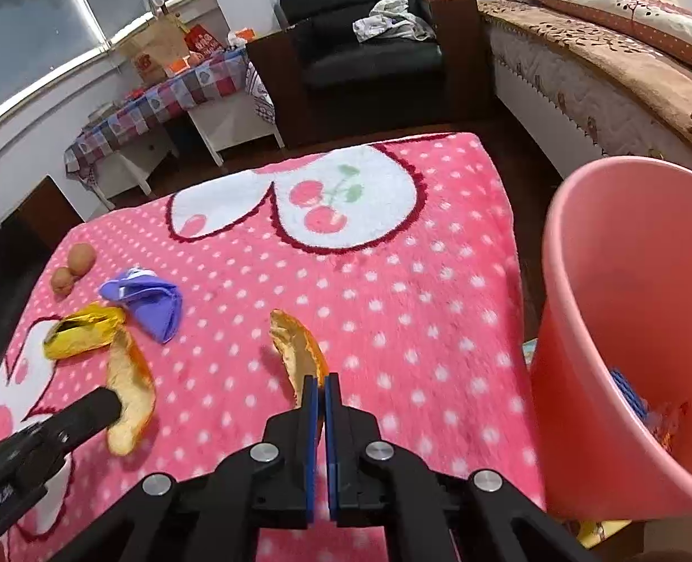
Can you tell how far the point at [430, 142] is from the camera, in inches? Measured from the camera, the point at [430, 142] is 10.1 in away.
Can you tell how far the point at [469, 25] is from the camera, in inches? Measured from the camera, the point at [469, 25] is 37.4 in away.
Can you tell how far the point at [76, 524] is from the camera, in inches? Measured from the camera, the point at [76, 524] is 4.9 in away.
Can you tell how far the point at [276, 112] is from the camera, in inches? Measured from the camera, the point at [276, 112] is 51.2 in away.
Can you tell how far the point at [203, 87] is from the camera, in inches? Measured from the camera, the point at [203, 87] is 49.1 in away.
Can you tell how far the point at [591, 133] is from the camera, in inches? Measured from the camera, the point at [591, 133] is 21.7 in away.
